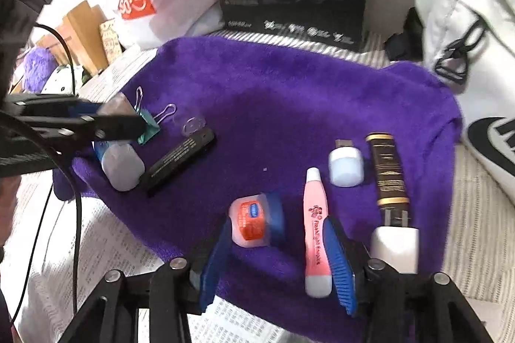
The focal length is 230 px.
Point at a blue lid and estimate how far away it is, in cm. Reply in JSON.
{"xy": [275, 218], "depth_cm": 13.6}
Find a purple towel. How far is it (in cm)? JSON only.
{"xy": [277, 107], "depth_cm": 20.9}
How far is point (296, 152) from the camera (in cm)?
18.2
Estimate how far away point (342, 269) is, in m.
0.08
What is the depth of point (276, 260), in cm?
14.1
